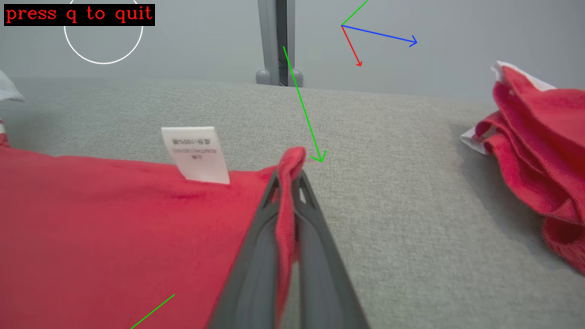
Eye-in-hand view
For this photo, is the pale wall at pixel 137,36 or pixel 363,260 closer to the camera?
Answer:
pixel 363,260
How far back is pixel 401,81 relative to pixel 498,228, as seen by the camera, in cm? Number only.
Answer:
40.4
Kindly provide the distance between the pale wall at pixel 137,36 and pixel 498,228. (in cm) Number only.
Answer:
75.7
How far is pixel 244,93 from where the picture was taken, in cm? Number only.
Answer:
26.7
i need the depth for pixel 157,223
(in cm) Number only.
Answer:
13.1
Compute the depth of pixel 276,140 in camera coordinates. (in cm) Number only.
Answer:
20.0
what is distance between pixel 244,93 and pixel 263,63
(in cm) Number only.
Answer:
33.7
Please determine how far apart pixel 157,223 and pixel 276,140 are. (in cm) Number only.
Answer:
11.1
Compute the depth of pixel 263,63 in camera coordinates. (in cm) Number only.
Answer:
56.0
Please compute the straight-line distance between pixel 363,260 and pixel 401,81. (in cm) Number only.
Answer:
54.1
